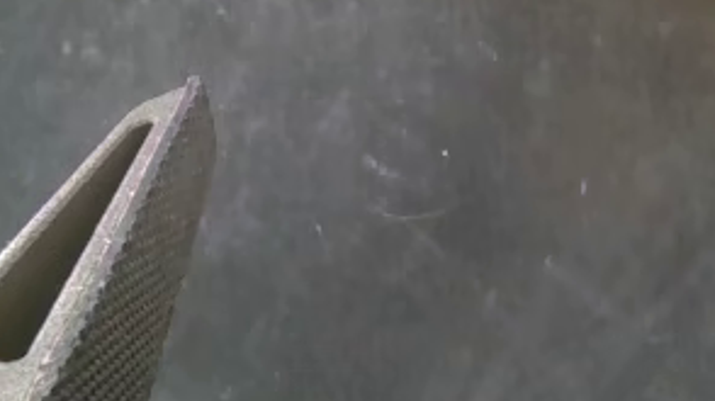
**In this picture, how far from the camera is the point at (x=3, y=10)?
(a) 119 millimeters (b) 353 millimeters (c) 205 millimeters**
(b) 353 millimeters

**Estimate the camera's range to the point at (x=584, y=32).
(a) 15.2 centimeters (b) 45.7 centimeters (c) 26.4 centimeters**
(c) 26.4 centimeters

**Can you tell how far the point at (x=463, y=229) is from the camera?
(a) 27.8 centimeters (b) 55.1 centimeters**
(a) 27.8 centimeters

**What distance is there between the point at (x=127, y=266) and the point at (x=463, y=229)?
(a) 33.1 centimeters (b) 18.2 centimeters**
(b) 18.2 centimeters

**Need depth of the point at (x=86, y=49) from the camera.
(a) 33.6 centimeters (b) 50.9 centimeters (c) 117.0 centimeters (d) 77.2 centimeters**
(a) 33.6 centimeters

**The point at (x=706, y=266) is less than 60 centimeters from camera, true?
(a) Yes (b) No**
(a) Yes

